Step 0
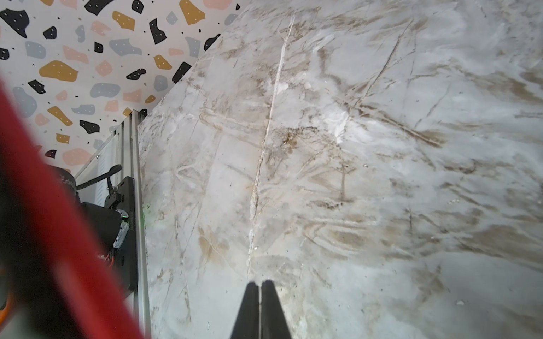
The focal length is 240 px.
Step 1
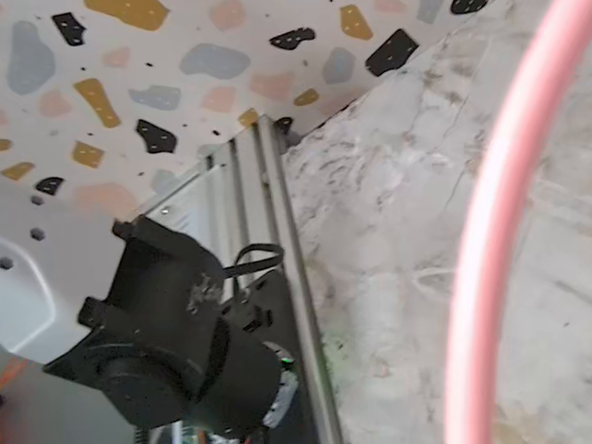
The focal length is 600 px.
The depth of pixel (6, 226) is 12 in.
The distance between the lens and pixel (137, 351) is 13 in.
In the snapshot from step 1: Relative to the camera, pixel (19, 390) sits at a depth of 26 in.
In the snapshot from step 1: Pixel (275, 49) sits 25 in from the camera.
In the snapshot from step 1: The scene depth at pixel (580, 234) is 14 in.
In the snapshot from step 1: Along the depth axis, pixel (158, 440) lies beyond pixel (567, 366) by 7 in.
